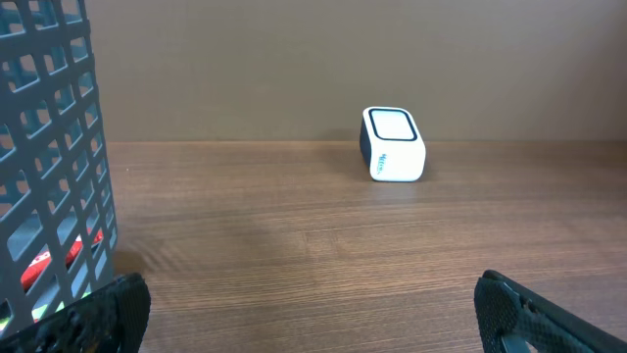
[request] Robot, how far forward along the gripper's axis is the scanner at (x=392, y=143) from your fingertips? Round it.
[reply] Around 40 cm.
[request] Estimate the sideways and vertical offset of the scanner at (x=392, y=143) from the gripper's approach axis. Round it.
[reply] 12 cm right, 10 cm down.
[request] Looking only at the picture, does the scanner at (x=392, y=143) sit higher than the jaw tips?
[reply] Yes.
